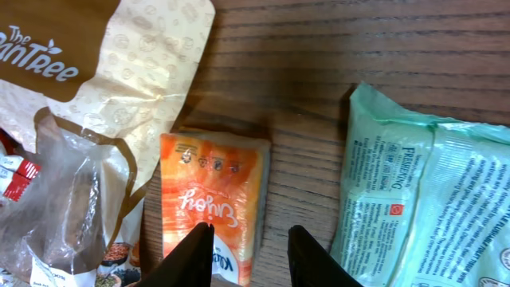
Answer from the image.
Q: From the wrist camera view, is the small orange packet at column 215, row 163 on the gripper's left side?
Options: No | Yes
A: Yes
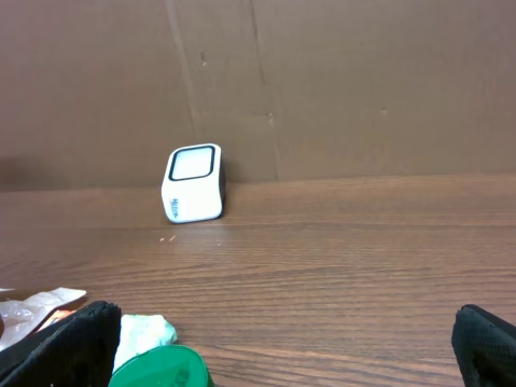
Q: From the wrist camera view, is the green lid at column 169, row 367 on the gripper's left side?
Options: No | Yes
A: Yes
